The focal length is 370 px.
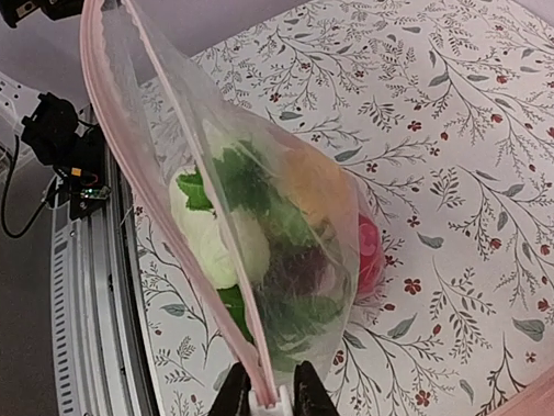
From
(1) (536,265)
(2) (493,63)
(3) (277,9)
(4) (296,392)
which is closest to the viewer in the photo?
(4) (296,392)

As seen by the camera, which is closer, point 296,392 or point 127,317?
point 296,392

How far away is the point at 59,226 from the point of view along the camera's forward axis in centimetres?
53.4

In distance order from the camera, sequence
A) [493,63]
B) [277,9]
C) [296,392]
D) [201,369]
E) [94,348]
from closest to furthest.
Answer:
[296,392]
[201,369]
[94,348]
[493,63]
[277,9]

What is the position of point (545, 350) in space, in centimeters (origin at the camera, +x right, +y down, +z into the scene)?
(23.6, 12.9, 25.5)

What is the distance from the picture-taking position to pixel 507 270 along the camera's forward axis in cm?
30.5

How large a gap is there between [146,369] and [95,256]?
18.9cm

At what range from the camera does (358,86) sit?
487mm

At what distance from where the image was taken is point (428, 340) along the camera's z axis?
0.30m

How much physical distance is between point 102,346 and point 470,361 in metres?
0.40

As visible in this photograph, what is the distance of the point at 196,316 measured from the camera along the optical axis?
1.258 ft

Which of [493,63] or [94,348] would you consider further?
[493,63]

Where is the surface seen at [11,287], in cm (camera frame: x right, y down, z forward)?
(-43.6, 13.8, 50.1)

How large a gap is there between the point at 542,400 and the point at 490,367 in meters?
0.06

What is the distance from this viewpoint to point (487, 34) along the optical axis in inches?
18.26

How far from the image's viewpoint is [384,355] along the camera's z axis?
30.7 cm

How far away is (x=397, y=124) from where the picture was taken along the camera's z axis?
17.00 inches

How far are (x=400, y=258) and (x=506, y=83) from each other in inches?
11.13

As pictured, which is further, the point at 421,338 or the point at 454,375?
the point at 421,338

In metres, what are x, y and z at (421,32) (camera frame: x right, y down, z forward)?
(0.228, -0.269, 0.508)

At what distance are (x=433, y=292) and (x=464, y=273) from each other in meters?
0.04

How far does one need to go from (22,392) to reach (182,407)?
0.27 meters

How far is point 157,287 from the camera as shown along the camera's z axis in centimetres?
41.9
